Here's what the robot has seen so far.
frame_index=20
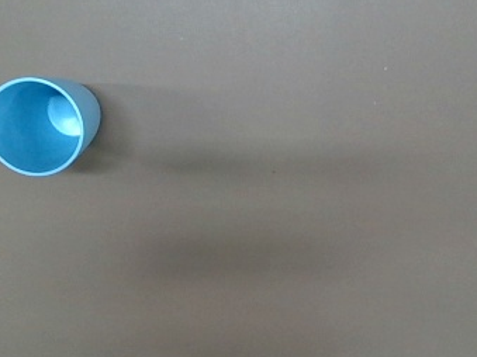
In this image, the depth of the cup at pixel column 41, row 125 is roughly 20.3 inches.
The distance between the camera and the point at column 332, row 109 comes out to 20.8 inches.
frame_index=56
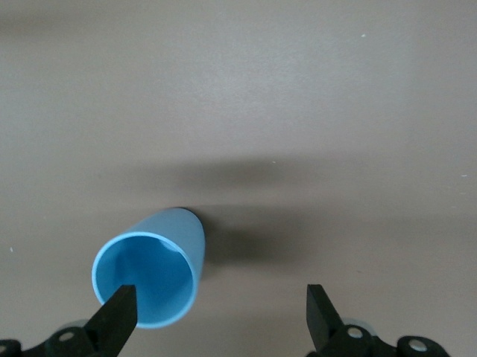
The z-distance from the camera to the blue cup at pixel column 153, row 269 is 11.3 inches.
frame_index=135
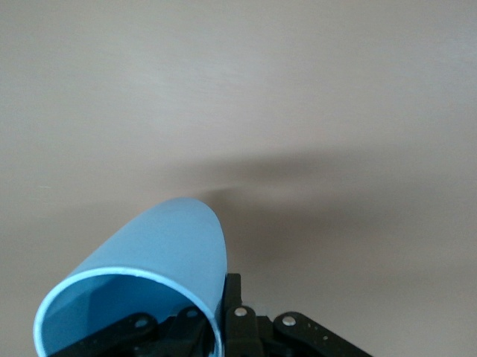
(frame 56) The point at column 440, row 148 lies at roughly 11.4 inches from the camera.
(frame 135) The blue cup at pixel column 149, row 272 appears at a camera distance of 4.0 inches.
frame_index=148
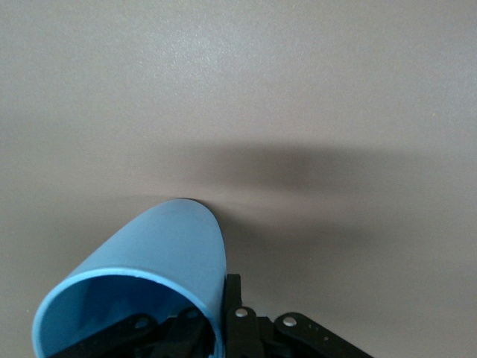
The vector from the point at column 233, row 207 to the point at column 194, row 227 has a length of 2.5 inches.
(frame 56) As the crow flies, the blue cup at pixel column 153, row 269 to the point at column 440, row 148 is 12.3 inches.
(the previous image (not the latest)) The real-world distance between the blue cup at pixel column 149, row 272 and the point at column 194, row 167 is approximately 8.2 inches.
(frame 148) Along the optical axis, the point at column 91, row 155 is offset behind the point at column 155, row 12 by 1.1 inches.
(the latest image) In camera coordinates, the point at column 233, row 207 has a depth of 8.3 inches.
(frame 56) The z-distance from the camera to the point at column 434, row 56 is 10.6 inches.
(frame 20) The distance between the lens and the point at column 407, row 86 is 20.5 inches.
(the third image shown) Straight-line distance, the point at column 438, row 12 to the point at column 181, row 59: 9.9 inches.
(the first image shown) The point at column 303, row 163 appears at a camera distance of 21.4 inches.
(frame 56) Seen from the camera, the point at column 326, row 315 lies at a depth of 4.6 inches.
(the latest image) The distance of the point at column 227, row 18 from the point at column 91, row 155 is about 5.0 inches.
